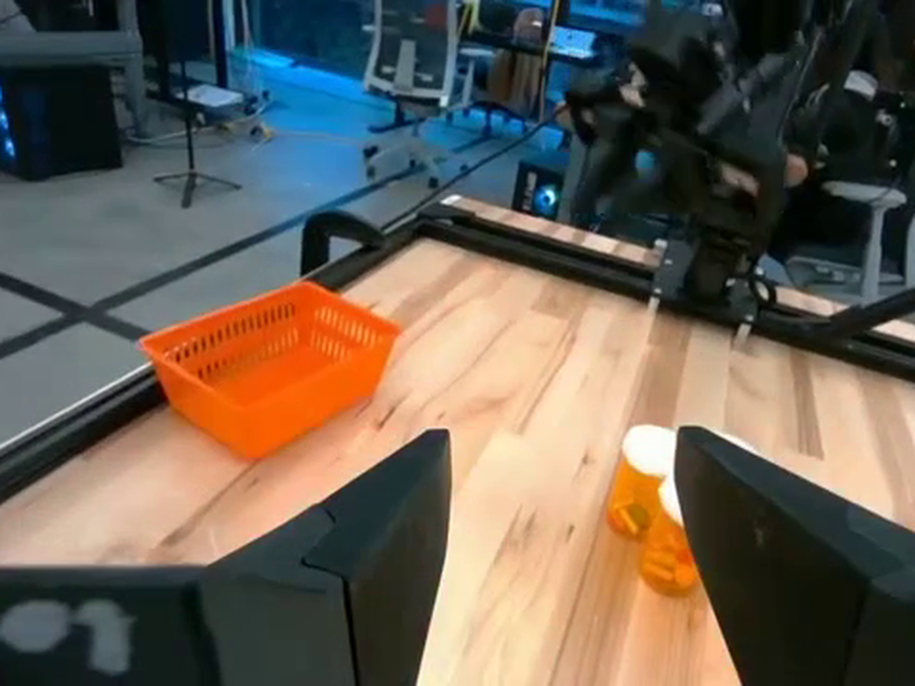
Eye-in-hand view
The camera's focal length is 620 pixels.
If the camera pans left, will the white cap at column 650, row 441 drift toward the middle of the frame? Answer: No
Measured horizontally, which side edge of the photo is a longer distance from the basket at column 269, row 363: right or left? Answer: Right
